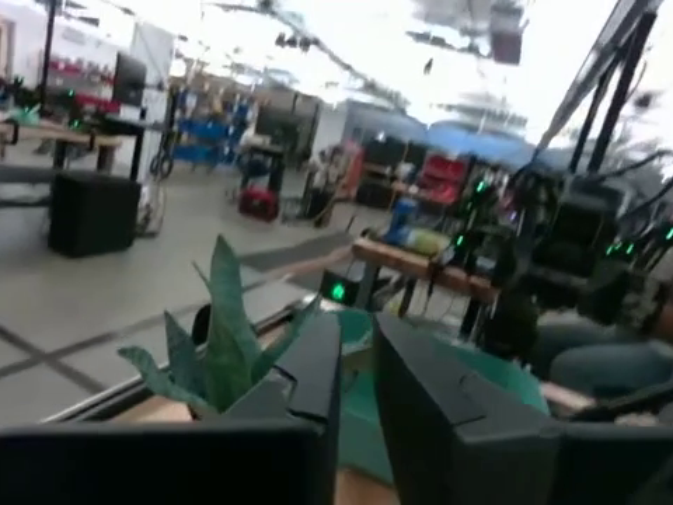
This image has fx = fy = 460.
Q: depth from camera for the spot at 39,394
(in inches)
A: About 68.6 inches.
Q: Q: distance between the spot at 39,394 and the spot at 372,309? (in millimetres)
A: 1394 millimetres
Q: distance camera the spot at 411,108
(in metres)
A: Maybe 5.063 metres.
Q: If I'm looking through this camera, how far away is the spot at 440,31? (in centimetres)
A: Looks like 479.9 centimetres.
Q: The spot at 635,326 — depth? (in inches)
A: Around 17.5 inches.
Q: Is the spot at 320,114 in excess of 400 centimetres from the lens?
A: yep
